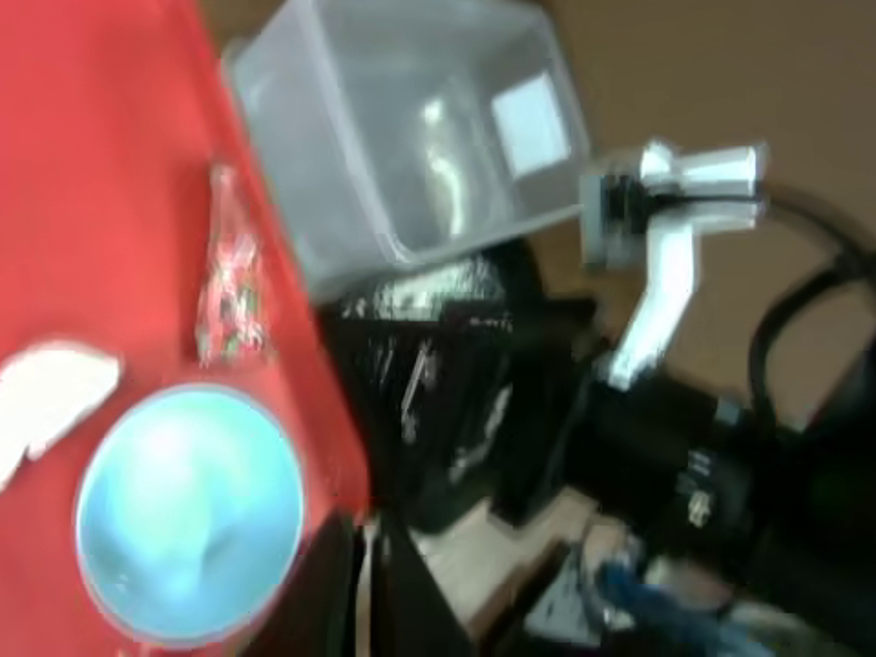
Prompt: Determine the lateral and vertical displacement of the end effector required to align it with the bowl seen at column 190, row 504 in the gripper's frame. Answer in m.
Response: 0.098 m to the left, then 0.160 m down

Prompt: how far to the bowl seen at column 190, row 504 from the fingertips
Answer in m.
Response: about 0.262 m

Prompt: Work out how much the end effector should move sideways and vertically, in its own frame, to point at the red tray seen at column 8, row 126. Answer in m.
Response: 0.184 m to the left, then 0.034 m up

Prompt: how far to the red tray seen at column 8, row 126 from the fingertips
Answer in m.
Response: about 0.308 m

